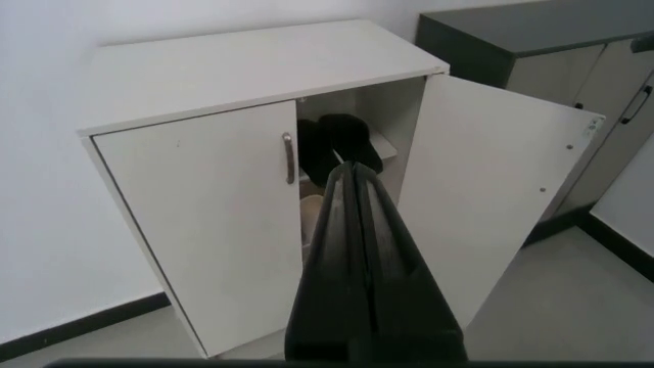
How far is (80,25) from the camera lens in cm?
51.4

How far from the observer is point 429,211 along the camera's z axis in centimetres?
65.9

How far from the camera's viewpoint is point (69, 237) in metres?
0.731

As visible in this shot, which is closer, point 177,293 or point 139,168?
point 139,168

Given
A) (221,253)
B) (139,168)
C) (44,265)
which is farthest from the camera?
(44,265)

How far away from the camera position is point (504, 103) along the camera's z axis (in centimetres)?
47.6

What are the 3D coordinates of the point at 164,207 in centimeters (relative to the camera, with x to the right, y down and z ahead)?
(-21.2, 2.4, 43.5)

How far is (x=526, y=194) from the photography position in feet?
1.755

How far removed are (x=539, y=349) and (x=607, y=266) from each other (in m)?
0.458

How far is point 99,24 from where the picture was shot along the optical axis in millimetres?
522

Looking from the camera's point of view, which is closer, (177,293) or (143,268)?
(177,293)

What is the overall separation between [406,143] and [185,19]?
44.6 cm

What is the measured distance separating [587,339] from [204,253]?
1.143 m

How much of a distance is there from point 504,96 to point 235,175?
391 millimetres

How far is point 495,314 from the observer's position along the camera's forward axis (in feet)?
3.362

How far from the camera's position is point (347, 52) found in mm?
520

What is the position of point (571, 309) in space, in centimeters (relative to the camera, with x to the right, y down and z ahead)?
(77.7, 38.3, 105.3)

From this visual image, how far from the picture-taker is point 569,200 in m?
1.079

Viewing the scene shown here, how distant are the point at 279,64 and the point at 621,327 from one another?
4.207 ft

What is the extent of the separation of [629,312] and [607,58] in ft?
2.864

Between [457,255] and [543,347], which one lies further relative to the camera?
[543,347]

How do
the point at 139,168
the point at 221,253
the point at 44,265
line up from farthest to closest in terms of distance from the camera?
1. the point at 44,265
2. the point at 221,253
3. the point at 139,168

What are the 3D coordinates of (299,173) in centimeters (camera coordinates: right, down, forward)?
(-4.8, -2.7, 60.3)
